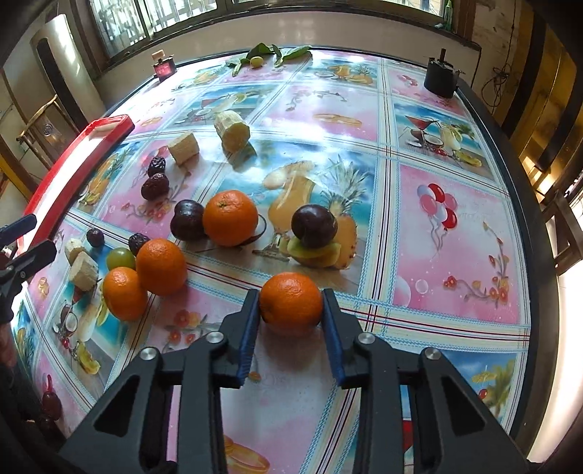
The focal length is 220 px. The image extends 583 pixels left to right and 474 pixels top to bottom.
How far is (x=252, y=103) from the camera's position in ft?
0.828

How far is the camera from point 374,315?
120 mm

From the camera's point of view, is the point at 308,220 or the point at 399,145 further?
the point at 399,145

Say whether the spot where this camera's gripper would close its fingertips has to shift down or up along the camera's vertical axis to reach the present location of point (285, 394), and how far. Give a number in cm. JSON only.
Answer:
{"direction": "down", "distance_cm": 4.9}

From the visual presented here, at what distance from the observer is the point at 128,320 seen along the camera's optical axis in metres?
0.130

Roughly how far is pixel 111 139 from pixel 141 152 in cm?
10.1

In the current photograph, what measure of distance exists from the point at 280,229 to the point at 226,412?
125 mm

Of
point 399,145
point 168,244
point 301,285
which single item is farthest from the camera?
point 399,145

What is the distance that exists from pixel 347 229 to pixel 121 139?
14.79 inches

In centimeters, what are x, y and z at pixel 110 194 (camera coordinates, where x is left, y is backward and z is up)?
(21.3, -20.2, 5.5)

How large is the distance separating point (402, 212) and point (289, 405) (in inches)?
5.93

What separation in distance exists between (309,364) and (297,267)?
6.0 centimetres

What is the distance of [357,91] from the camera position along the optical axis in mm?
252

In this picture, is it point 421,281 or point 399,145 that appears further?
point 399,145

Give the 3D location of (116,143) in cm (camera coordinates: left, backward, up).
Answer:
(28.2, -25.9, 15.9)

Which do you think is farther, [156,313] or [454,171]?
[454,171]

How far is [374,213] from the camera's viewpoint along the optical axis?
0.507 ft

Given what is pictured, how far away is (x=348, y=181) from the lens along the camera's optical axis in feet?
0.560

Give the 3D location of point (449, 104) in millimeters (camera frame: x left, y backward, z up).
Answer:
(-257, -240, 217)

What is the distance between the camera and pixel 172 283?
123 millimetres

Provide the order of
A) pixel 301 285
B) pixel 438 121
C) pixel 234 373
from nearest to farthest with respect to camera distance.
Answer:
pixel 234 373
pixel 301 285
pixel 438 121

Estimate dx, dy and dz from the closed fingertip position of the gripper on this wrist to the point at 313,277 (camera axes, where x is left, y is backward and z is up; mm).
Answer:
(-14, -6, 14)

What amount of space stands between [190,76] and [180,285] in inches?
20.13

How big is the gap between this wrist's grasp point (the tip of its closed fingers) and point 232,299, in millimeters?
37

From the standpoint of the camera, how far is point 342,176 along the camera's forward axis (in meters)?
0.173

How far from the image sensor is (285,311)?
100 millimetres

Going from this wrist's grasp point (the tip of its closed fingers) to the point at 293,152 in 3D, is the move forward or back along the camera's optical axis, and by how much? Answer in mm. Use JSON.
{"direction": "forward", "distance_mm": 63}
